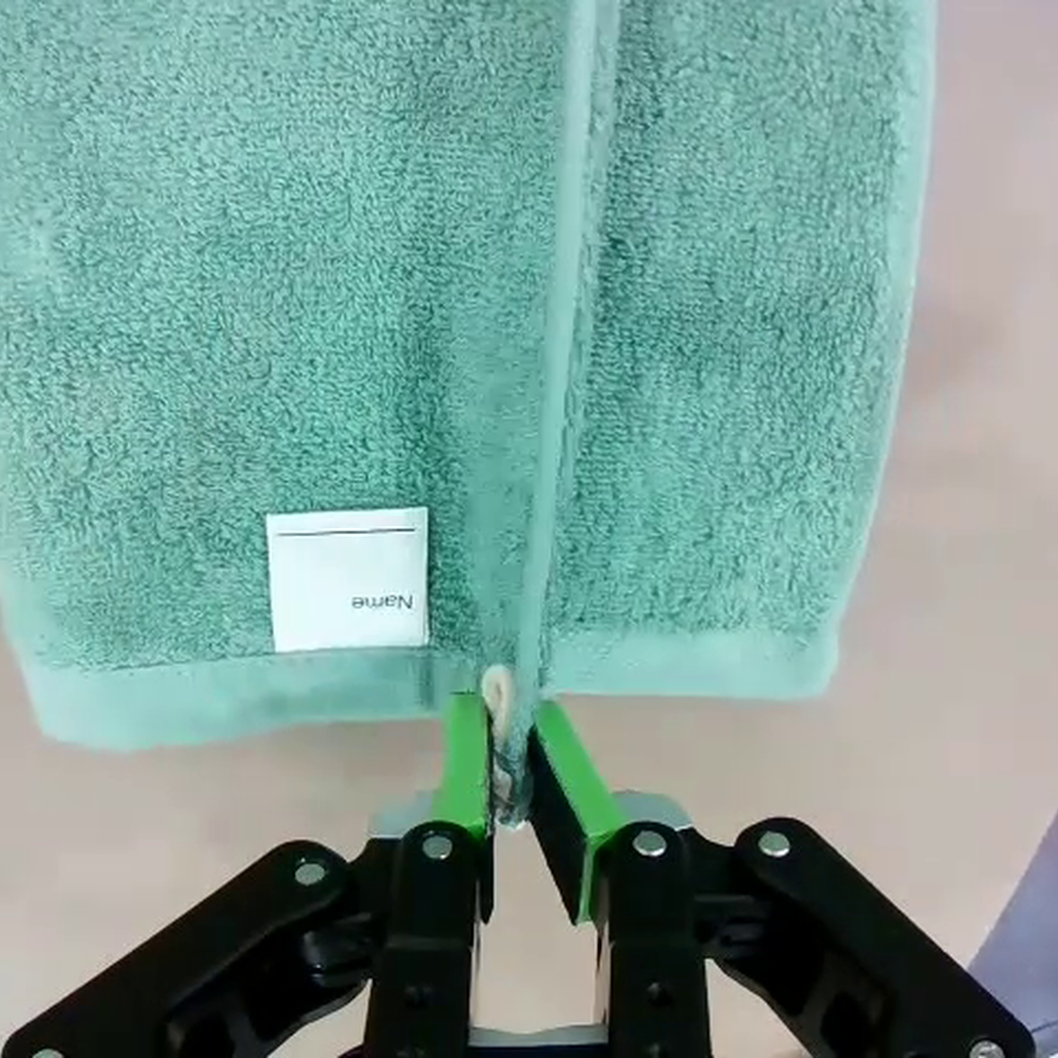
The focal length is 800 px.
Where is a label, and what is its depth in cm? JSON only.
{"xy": [349, 578], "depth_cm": 16.1}
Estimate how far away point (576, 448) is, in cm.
15.7
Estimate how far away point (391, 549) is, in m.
0.16
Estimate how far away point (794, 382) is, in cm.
15.6
